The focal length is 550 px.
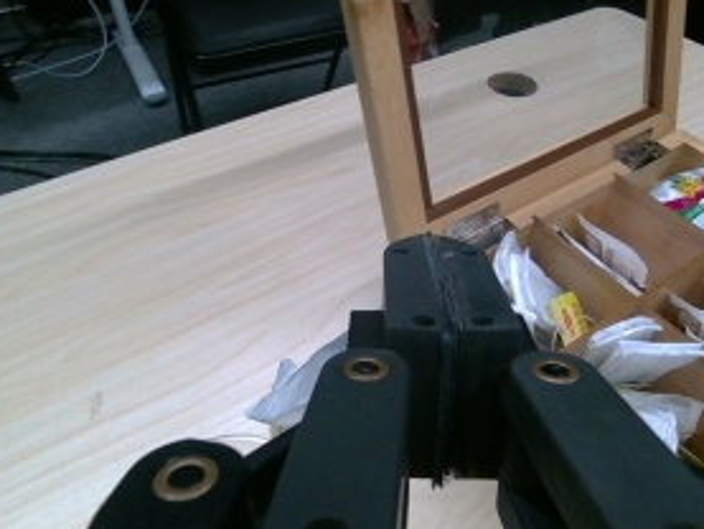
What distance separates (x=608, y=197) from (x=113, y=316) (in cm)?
31.6

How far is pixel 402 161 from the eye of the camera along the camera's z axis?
25.7cm

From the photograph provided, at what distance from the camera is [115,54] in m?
1.886

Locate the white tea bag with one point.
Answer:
[283, 392]

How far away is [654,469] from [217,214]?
38.8cm

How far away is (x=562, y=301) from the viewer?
0.270 meters

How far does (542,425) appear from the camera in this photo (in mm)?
64

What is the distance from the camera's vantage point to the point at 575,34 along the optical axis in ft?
1.004

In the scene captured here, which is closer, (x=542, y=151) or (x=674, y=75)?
(x=542, y=151)

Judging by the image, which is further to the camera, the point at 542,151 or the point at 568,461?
the point at 542,151

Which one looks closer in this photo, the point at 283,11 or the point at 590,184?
the point at 590,184

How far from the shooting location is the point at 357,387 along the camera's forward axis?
2.74 inches

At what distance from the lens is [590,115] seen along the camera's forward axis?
0.326 metres

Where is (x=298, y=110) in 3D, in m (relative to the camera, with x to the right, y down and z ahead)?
(-0.050, -0.144, 0.517)

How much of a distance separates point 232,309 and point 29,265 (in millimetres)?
149

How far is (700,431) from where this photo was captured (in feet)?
0.822

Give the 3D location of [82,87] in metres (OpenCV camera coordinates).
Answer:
(-0.836, -0.550, 1.739)

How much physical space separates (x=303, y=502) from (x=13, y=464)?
30.0 cm
